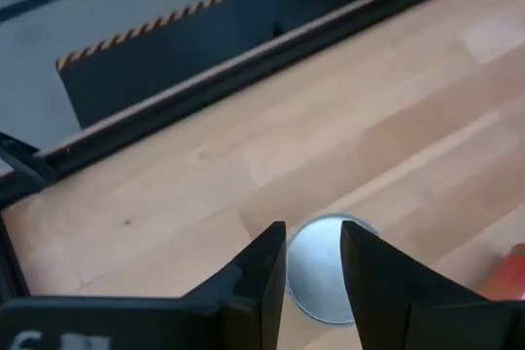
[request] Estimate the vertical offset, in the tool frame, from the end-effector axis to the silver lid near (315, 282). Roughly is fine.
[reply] 3 inches down
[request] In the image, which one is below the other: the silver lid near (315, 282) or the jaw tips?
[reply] The silver lid near (315, 282)
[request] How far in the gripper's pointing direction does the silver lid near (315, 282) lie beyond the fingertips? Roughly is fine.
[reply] 2 inches
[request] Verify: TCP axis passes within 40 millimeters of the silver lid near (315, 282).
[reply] No
